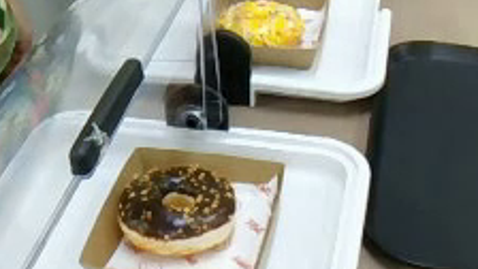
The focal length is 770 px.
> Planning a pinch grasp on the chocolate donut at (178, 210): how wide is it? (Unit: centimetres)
9.1 centimetres
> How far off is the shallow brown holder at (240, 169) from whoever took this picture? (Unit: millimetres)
643 millimetres
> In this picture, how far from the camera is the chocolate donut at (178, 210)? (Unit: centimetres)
59.8 centimetres
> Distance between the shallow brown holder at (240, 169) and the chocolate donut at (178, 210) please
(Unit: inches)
3.0 inches
